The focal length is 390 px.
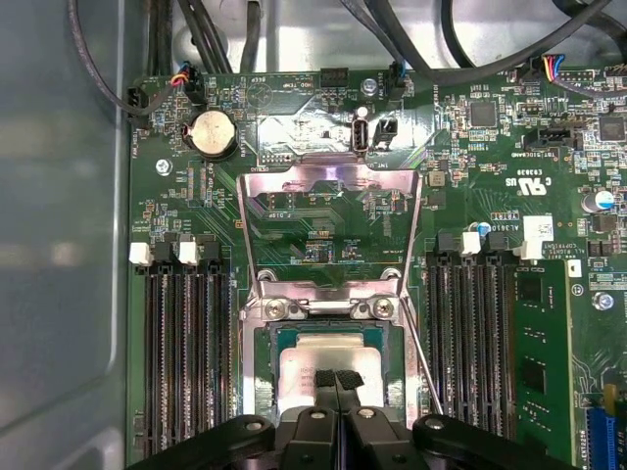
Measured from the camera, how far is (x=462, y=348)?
168mm

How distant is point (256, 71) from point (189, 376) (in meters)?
0.150

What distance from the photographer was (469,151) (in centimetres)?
17.5

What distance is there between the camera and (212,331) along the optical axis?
171mm

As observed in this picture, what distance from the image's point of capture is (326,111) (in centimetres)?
17.8

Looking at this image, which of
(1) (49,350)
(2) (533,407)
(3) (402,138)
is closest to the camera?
(1) (49,350)

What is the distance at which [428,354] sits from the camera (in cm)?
16.8

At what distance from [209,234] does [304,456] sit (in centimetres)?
11.1

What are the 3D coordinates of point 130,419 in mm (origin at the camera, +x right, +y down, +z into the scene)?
(-79, 79, 169)

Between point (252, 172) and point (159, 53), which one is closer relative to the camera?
point (252, 172)

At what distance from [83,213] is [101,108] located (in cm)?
4.7

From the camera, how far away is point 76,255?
0.143 metres

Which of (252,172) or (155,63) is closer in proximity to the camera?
(252,172)

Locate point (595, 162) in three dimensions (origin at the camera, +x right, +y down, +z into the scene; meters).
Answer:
(0.128, -0.035, 0.174)

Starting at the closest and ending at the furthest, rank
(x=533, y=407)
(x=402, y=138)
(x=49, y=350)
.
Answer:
(x=49, y=350) → (x=533, y=407) → (x=402, y=138)

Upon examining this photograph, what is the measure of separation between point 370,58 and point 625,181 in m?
0.130

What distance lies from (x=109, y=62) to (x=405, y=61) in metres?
0.125

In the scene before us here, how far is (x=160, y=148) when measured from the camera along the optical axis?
0.178 m

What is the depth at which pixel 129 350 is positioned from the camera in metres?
0.171

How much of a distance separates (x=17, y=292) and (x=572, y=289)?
211 mm

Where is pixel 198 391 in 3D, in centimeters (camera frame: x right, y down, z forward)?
(-4.9, 6.6, 16.9)

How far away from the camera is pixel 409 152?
0.176 meters
